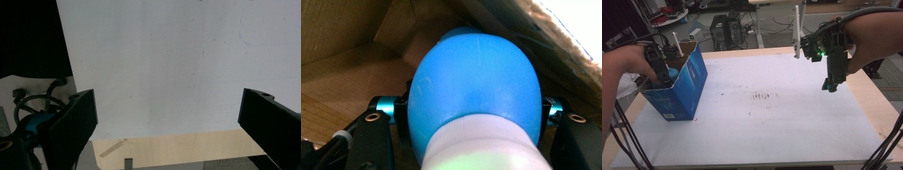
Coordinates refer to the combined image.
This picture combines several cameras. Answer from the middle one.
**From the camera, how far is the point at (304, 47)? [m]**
0.087 meters

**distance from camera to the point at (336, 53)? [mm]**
127 millimeters

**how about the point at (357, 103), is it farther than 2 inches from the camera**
Yes

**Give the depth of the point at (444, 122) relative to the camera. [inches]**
2.5 inches

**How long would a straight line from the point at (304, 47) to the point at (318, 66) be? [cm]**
1.9 centimeters

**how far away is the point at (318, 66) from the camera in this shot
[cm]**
10.3 centimeters

